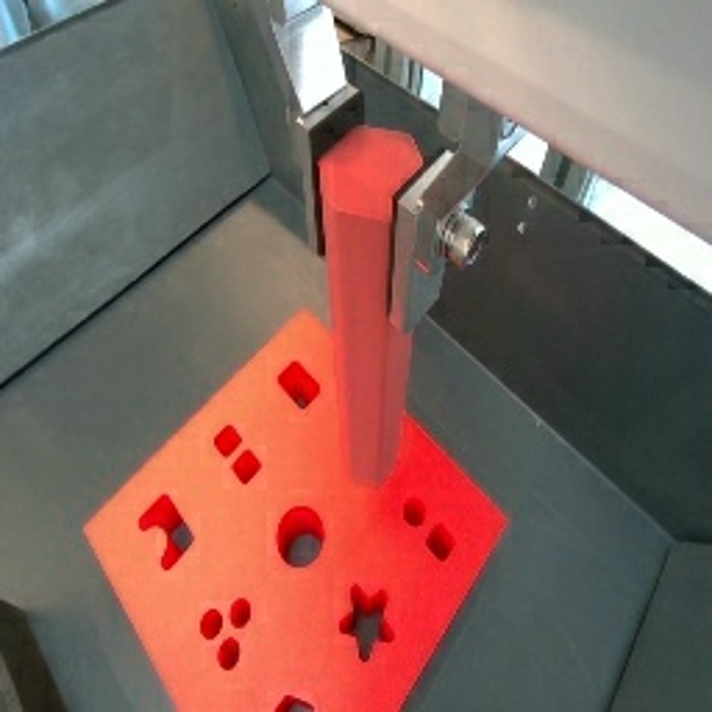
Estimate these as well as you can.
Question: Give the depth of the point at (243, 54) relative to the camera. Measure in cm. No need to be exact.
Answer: 50 cm.

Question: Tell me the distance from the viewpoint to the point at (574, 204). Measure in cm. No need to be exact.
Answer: 30 cm.

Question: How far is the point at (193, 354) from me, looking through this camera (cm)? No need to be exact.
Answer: 45 cm.

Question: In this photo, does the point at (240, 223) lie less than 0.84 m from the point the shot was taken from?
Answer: Yes.

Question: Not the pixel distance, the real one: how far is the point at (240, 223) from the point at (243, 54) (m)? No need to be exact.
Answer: 0.14 m.

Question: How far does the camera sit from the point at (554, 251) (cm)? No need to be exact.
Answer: 32 cm.

